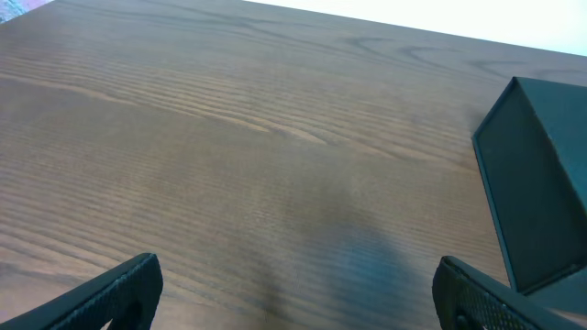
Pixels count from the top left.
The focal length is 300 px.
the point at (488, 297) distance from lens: 69 mm
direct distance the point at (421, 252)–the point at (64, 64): 470 mm
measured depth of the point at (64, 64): 381 mm
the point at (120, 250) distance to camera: 224 mm
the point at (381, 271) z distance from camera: 229 mm
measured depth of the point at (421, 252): 242 mm
